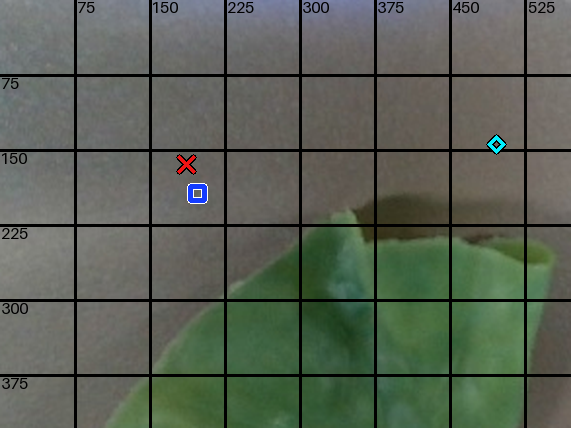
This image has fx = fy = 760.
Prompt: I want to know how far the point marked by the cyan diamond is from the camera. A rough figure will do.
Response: 11 cm.

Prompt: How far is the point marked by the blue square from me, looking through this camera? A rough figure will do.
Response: 12 cm.

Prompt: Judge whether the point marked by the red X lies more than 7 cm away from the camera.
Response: Yep.

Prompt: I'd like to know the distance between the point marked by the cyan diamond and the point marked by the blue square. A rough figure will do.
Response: 5 cm.

